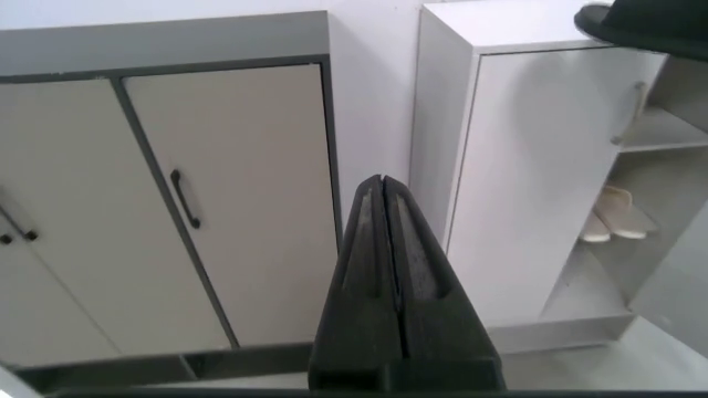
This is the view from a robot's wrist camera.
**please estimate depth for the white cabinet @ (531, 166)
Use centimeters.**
61.3

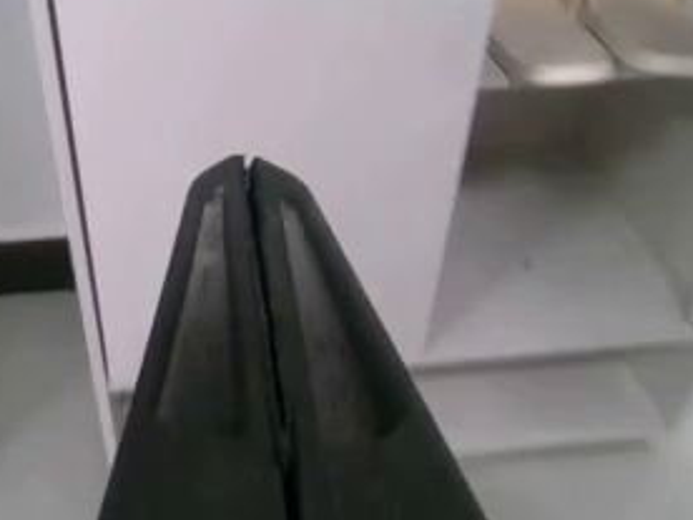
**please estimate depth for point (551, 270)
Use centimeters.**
83.8

